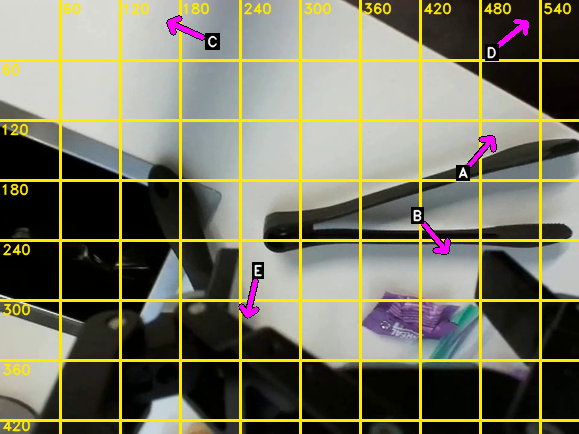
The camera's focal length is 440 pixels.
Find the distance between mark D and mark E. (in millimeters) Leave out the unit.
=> 1033
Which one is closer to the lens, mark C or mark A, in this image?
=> mark C
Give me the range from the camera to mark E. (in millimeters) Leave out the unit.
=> 388
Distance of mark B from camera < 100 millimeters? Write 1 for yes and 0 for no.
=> 0
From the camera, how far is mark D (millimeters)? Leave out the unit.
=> 1048
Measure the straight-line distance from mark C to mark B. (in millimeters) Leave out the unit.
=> 264
